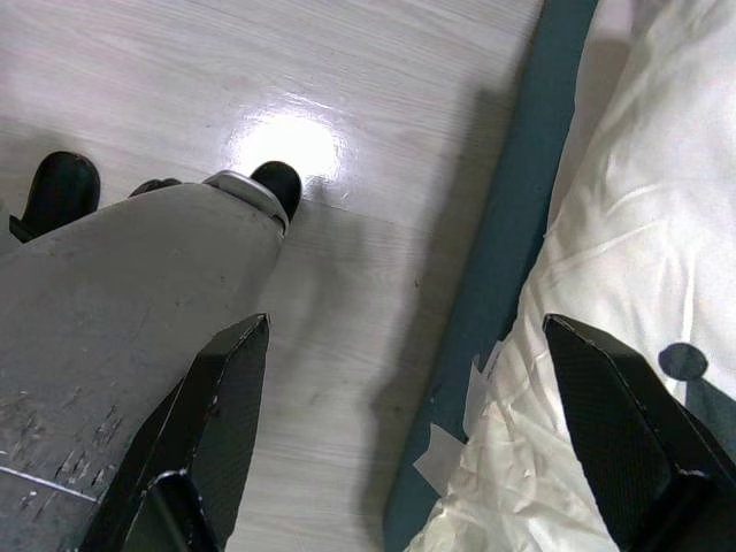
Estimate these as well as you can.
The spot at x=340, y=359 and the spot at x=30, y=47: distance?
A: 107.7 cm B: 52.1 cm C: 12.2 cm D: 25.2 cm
B
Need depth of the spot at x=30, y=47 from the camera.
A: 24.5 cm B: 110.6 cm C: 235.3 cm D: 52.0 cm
D
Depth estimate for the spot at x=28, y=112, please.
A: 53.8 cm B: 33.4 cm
A
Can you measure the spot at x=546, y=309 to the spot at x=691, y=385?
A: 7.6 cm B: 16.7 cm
A
